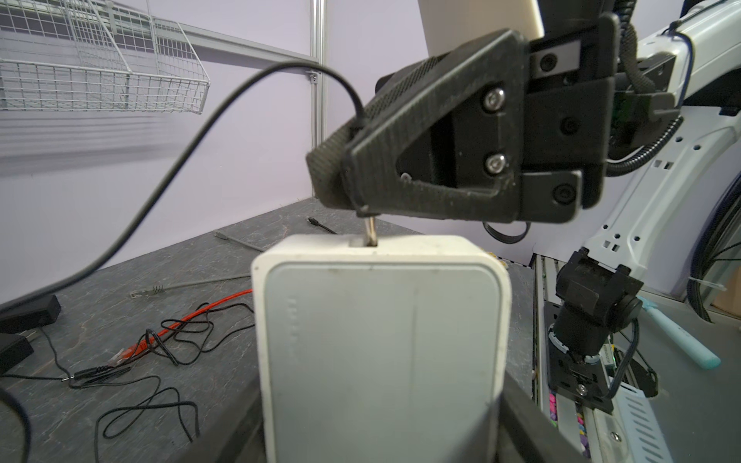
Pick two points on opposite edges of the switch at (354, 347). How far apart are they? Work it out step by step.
Actual span ~ 6.8 cm
Endpoints: (257, 347), (507, 347)
Span in the image = 507 - 257 = 250 px
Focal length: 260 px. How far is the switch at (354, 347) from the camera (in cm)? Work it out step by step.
Distance = focal length * actual span / span in the image = 260 * 6.8 / 250 = 7.1 cm
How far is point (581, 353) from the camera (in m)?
0.380
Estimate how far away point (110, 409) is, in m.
0.278
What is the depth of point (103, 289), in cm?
43.1
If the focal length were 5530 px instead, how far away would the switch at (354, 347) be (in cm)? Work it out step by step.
Distance = focal length * actual span / span in the image = 5530 * 6.8 / 250 = 150.4 cm
